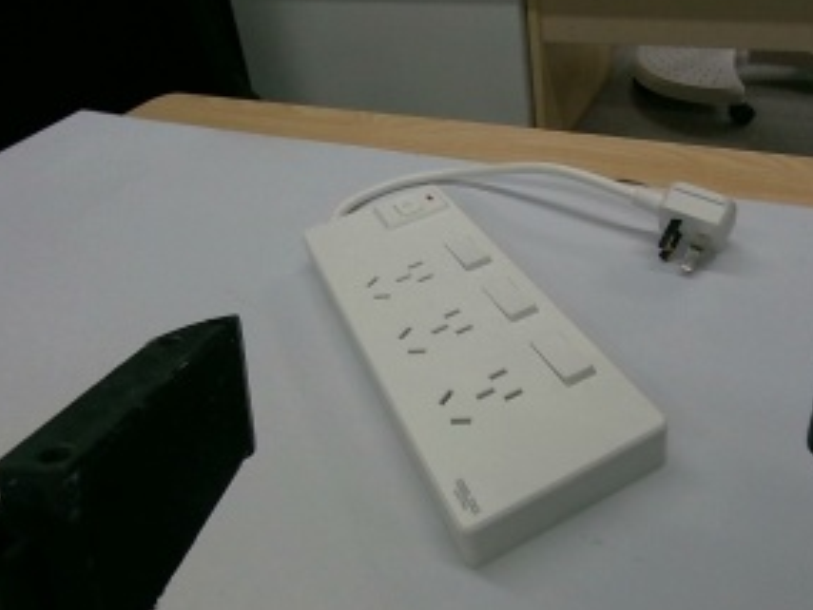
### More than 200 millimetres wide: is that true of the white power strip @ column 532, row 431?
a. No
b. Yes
a

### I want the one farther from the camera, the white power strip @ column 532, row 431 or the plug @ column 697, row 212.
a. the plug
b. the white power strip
a

